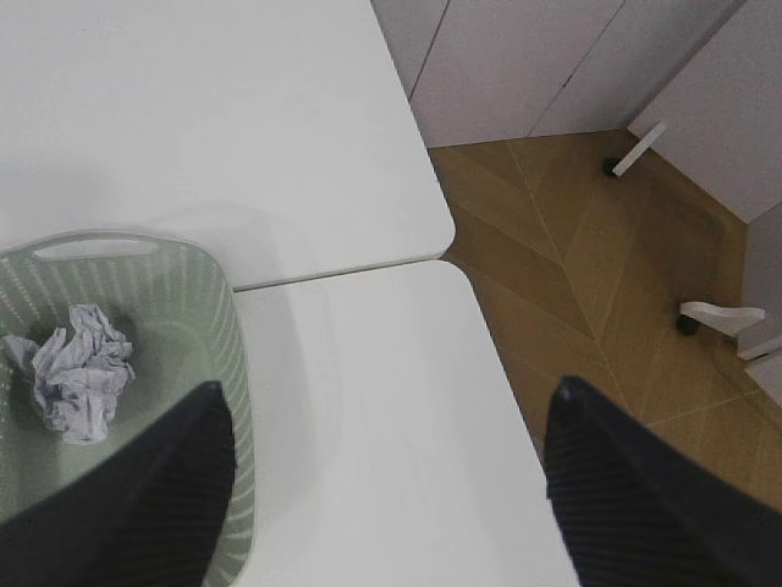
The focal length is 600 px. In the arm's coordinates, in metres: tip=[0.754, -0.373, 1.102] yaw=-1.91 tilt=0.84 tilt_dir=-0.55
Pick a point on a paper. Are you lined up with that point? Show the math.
Paper: at (80, 376)
Going straight down, the gripper lands at: (270, 484)
Offset right in the image ≈ -0.119 m
Offset up in the image ≈ 0.059 m
Image right, in the arm's axes = (cos(yaw), sin(yaw)) = (cos(-1.91), sin(-1.91)) = (-0.333, -0.943)
Image up, in the arm's axes = (-sin(yaw), cos(yaw)) = (0.943, -0.333)
Move = offset right * image right + offset up * image up = -0.119 * (-0.333, -0.943) + 0.059 * (0.943, -0.333) = (0.095, 0.093) m
Goal = tip + move = (0.754, -0.373) + (0.095, 0.093) = (0.849, -0.280) m
Length of the move = sqrt(0.095^2 + 0.093^2) = 0.133 m
Lined up (within 0.02 m)? 0.133 >= 0.02, so no
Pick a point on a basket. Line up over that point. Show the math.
Basket: at (161, 290)
Going straight down, the gripper lands at: (270, 484)
Offset right in the image ≈ -0.084 m
Offset up in the image ≈ 0.123 m
Image right, in the arm's axes = (cos(yaw), sin(yaw)) = (cos(-1.91), sin(-1.91)) = (-0.333, -0.943)
Image up, in the arm's axes = (-sin(yaw), cos(yaw)) = (0.943, -0.333)
Move = offset right * image right + offset up * image up = -0.084 * (-0.333, -0.943) + 0.123 * (0.943, -0.333) = (0.144, 0.038) m
Goal = tip + move = (0.754, -0.373) + (0.144, 0.038) = (0.898, -0.335) m
Length of the move = sqrt(0.144^2 + 0.038^2) = 0.149 m
Lined up already (within 0.02 m)? 0.149 >= 0.02, so no
